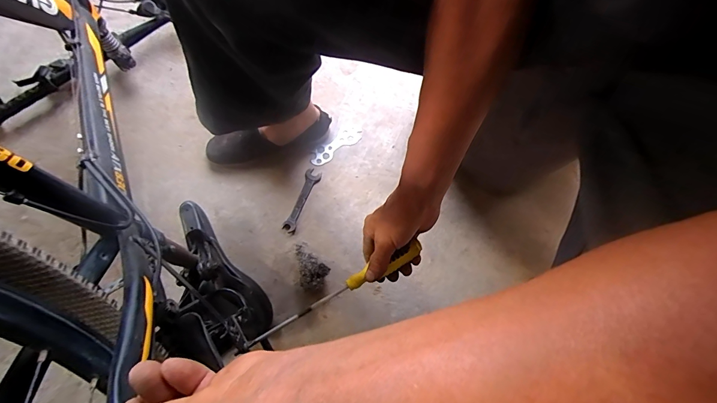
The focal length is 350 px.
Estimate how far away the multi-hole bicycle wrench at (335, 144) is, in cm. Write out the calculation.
Edge pixels: (310, 161), (361, 127)
Real span across the view ≈ 12.8 cm
Span in pixels = √((361 − 310)² + (161 − 127)²) = 61 px
Depth = focal length × real span / span in pixels = 350 × 12.8 / 61 = 73.4 cm
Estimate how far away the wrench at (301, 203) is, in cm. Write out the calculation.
Edge pixels: (314, 169), (284, 229)
Real span across the view ≈ 13.1 cm
Span in pixels = √((314 − 284)² + (229 − 169)²) = 67 px
Depth = focal length × real span / span in pixels = 350 × 13.1 / 67 = 68.4 cm
